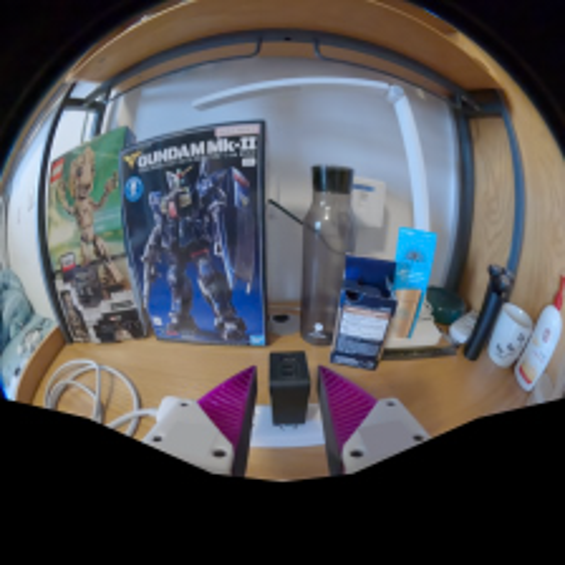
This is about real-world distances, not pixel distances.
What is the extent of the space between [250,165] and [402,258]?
21.5 centimetres

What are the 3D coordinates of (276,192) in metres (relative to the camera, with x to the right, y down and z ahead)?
(-0.013, -0.166, 0.390)

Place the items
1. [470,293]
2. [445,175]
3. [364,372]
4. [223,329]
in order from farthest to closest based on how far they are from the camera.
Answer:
[470,293] > [445,175] > [223,329] > [364,372]

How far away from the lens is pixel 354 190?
34.0cm

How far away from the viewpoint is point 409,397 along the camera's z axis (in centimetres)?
21.7

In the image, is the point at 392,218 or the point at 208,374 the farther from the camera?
the point at 392,218

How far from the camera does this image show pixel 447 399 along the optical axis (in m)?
0.195

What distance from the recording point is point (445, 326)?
34.3 cm

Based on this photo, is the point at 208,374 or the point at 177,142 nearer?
the point at 177,142

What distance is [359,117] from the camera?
0.327 meters

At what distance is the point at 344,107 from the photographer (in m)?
0.319

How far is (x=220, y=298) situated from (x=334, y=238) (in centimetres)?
16.4

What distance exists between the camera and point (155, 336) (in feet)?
1.076

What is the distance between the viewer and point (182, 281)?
0.882 feet

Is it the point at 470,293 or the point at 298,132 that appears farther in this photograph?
the point at 470,293

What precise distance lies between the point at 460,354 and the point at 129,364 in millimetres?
541

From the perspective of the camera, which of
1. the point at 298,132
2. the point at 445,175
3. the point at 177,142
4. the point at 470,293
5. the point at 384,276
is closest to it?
the point at 177,142

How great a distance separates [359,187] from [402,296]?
19.6 centimetres

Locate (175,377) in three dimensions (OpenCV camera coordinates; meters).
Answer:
(-0.147, 0.130, 0.254)

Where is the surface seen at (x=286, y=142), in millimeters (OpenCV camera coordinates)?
(6, -259, 352)

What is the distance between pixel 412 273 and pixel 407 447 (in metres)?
0.247

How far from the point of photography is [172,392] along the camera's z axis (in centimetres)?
22.9

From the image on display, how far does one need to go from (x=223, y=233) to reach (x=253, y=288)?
79mm
